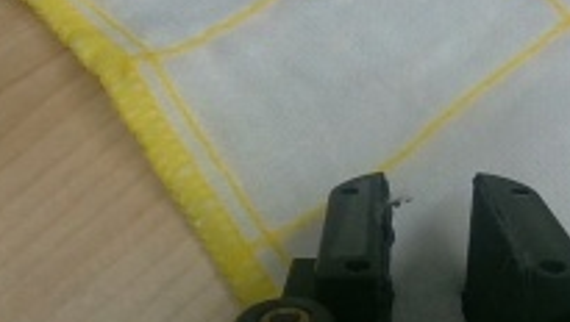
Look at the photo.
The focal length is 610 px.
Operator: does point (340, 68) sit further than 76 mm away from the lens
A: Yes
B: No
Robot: A
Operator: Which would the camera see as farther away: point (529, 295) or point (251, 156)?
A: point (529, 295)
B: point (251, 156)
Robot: B
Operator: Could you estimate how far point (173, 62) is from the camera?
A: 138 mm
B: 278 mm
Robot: A
